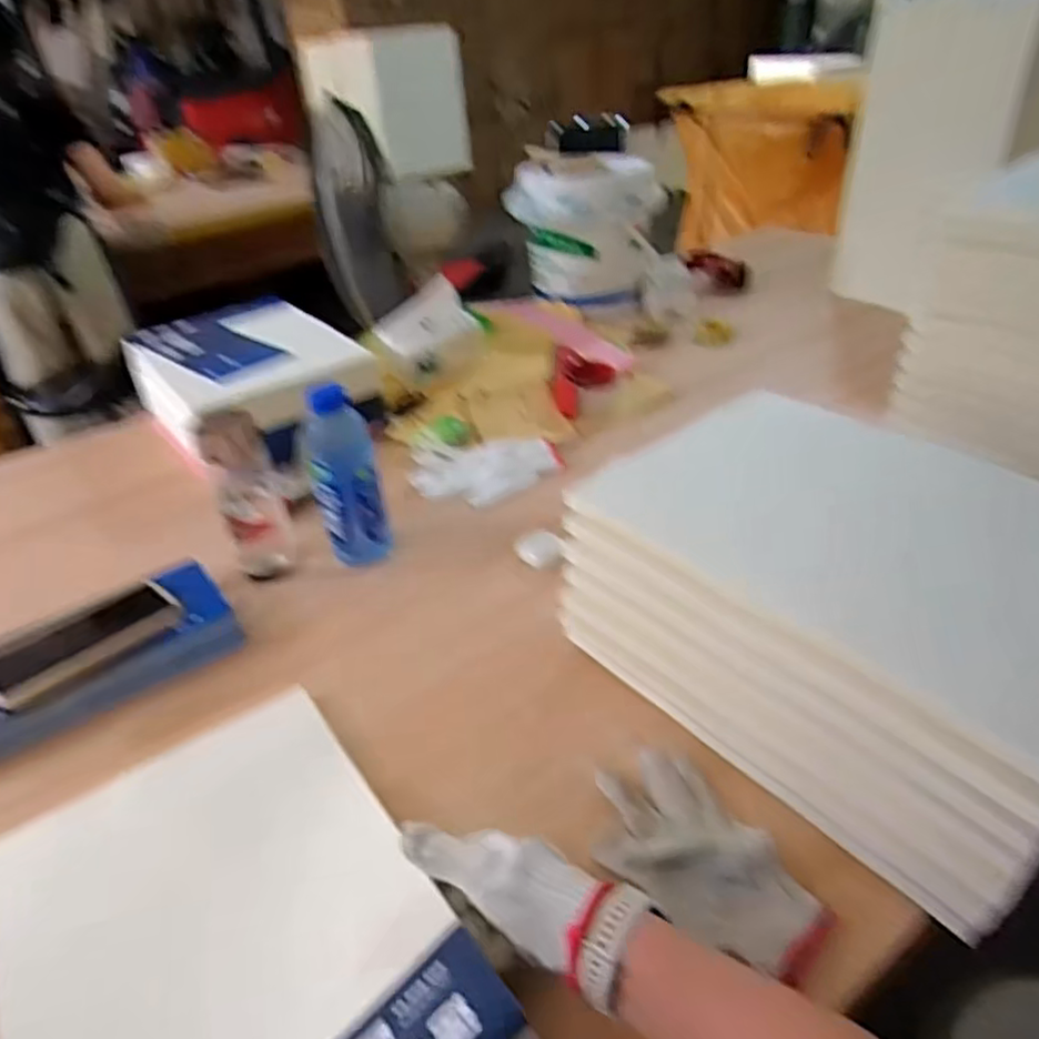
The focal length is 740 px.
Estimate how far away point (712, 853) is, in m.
0.499
